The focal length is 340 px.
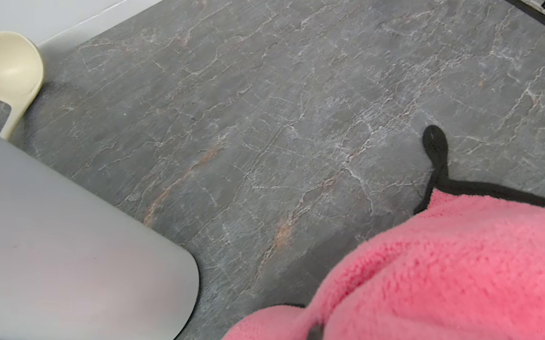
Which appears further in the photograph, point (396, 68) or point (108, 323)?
point (396, 68)

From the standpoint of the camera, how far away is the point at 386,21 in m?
0.29

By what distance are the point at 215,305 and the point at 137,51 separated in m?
0.30

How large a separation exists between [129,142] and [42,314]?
7.88 inches

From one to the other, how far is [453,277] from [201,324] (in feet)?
0.61

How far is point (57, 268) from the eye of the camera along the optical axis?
0.514 feet

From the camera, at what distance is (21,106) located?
421 mm

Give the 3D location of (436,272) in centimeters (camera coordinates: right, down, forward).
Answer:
(3.8, 2.2, 7.4)

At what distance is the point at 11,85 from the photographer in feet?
1.44

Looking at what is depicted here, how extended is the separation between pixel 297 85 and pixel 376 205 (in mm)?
131

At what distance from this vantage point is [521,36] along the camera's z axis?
229 mm

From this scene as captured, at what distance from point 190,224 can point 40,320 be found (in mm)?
113

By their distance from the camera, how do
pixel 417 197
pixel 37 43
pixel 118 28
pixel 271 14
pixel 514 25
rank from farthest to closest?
pixel 37 43 → pixel 118 28 → pixel 271 14 → pixel 514 25 → pixel 417 197

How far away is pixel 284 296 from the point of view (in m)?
0.21

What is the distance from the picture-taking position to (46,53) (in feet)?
1.65

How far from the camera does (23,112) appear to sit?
0.42m

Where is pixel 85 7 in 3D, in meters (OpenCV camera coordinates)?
(-0.235, -0.200, 0.487)

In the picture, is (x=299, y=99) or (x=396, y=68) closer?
(x=396, y=68)

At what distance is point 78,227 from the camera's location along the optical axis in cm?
16.4

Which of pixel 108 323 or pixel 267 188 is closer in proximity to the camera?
pixel 108 323

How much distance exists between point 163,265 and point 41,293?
65mm

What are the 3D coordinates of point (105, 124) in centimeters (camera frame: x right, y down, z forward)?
(-15.8, -4.3, 36.9)

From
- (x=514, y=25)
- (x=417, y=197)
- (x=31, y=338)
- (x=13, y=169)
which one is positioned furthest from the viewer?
(x=514, y=25)
